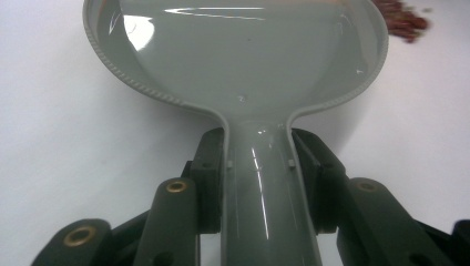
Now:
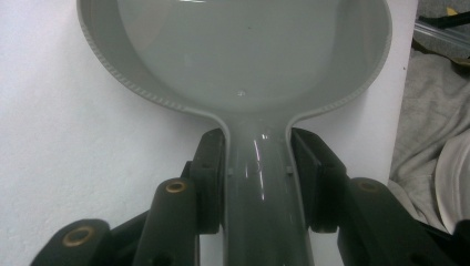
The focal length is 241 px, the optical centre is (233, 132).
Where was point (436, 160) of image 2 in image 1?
out of view
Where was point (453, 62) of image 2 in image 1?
out of view
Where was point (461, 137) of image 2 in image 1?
out of view
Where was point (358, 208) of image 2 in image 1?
on the gripper
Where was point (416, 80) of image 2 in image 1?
out of view
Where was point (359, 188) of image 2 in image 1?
on the gripper
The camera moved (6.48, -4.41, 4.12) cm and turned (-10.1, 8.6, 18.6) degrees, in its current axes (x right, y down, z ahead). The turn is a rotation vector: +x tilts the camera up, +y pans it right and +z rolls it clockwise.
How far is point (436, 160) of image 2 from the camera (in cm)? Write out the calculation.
Match in image 1: out of view, so can't triangulate
Depth by eye ≈ 27.5 cm
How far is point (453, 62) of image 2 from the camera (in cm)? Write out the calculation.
Match in image 1: out of view, so can't triangulate
Depth by eye ≈ 31.1 cm
